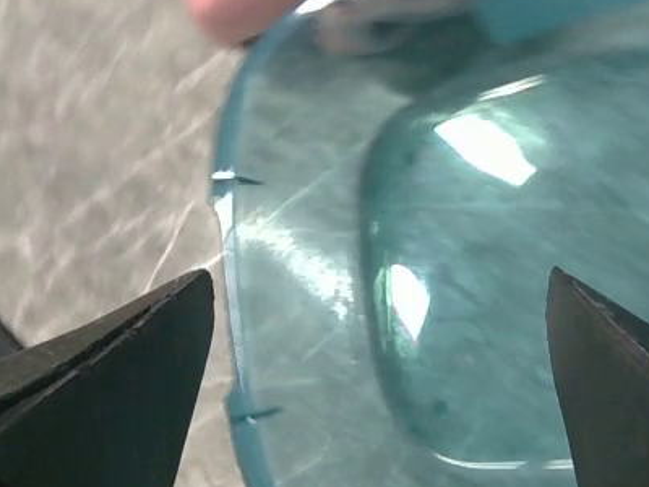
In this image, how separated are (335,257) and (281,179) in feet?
0.183

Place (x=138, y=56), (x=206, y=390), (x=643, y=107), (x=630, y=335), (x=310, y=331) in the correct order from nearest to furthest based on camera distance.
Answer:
1. (x=630, y=335)
2. (x=643, y=107)
3. (x=310, y=331)
4. (x=206, y=390)
5. (x=138, y=56)

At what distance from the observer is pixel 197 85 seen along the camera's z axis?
39.5 centimetres

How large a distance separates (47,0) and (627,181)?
40.2cm

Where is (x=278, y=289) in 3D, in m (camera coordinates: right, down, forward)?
(-0.025, 0.025, 0.360)

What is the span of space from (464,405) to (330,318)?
8.3 centimetres

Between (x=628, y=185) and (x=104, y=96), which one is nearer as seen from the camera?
(x=628, y=185)

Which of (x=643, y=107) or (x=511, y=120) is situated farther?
(x=511, y=120)

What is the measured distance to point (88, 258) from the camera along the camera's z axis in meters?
0.424

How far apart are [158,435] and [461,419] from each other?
0.713 ft

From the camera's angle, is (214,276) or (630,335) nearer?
(630,335)

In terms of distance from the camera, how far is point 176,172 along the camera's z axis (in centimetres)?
39.7

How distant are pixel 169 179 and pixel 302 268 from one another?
107 millimetres

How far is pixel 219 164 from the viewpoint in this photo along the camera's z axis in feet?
0.920

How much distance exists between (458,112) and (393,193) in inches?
2.12

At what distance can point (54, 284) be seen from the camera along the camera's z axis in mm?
435

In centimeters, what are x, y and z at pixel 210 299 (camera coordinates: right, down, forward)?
(-2.6, 1.3, 15.2)

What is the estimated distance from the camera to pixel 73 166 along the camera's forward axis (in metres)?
0.435

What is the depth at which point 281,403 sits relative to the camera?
35.5cm

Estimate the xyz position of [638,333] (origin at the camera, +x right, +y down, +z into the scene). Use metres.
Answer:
(0.051, 0.015, 0.099)

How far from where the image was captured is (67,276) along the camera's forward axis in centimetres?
43.0

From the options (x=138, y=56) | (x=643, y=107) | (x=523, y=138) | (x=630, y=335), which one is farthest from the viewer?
(x=138, y=56)

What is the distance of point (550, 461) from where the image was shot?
290mm
